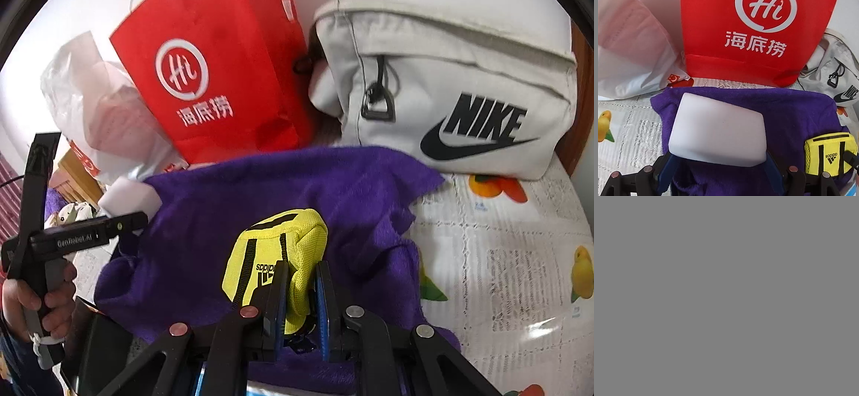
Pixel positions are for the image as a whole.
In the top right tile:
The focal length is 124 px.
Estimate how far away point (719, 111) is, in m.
0.105
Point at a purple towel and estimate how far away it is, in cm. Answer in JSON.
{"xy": [782, 119], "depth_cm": 20.1}
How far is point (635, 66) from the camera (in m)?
0.136
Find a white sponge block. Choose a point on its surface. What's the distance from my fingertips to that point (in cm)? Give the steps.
Where the fingertips would meet: at (720, 143), depth ≈ 13.1 cm
White sponge block: at (718, 130), depth ≈ 9.7 cm
Forward = object depth - fingertip depth = 9.7 - 13.1 = -3.4 cm
Right of the fingertips ≈ -0.1 cm
Down from the fingertips ≈ -1.9 cm
Distance = √(forward² + right² + down²) = √((-3.4)² + (-0.1)² + (-1.9)²) = 3.9 cm
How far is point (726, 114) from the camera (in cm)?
10.6
